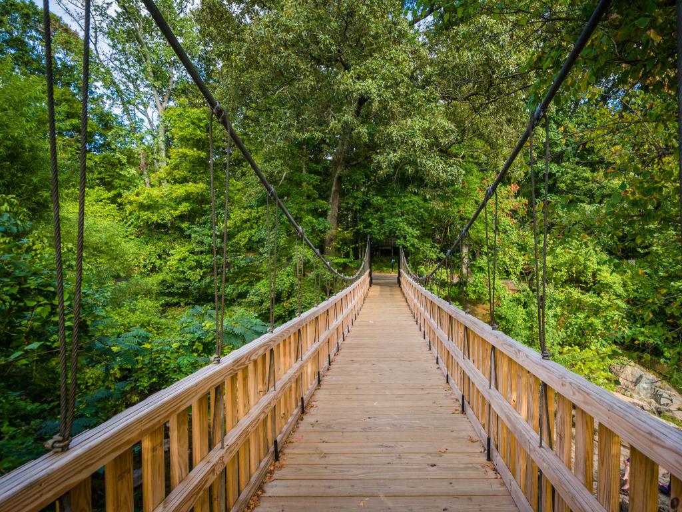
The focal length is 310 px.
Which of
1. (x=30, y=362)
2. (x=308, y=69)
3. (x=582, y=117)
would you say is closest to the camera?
(x=30, y=362)

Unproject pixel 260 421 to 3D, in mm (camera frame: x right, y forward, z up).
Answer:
(-450, 1749, -917)

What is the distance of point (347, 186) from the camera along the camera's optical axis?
12.8 meters

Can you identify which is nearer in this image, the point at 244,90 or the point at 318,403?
the point at 318,403

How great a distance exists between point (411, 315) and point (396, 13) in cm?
677

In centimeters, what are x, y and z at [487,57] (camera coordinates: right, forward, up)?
(301, 645, 407)

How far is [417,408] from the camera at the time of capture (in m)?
2.70

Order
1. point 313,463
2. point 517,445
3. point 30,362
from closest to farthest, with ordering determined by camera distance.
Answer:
1. point 517,445
2. point 313,463
3. point 30,362

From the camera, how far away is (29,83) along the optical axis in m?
5.09

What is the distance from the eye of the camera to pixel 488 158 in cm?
968

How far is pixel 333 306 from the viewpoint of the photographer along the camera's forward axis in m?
4.20

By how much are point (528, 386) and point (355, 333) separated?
4.13m

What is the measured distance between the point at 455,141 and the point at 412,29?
3.30 metres

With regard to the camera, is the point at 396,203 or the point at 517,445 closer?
the point at 517,445

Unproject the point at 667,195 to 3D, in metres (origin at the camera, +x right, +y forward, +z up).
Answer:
(2.41, 2.32, 0.45)

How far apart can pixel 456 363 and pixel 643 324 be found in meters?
8.06

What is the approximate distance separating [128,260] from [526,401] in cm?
1095

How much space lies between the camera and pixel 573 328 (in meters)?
7.38

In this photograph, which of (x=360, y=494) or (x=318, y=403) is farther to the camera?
(x=318, y=403)

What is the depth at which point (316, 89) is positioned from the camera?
8047 mm

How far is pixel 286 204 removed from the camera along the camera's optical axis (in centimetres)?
945

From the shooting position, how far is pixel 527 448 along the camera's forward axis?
1478 millimetres

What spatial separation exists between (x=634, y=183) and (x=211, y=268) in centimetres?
1127
